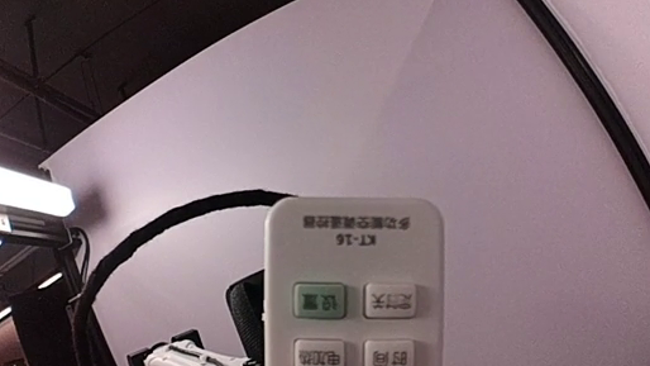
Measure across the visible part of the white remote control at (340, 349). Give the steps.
True size ≈ 3.5 cm
Opposite edges: (264, 349), (440, 349)
Apparent size = 440 - 264 = 176 px
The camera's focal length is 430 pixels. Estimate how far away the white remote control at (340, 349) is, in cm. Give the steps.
Distance = focal length * true size / apparent size = 430 * 3.5 / 176 = 8.6 cm
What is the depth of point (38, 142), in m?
2.905
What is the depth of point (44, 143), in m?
2.959
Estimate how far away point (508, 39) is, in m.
0.723
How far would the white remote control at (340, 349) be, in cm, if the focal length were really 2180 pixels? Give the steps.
Distance = focal length * true size / apparent size = 2180 * 3.5 / 176 = 43.4 cm
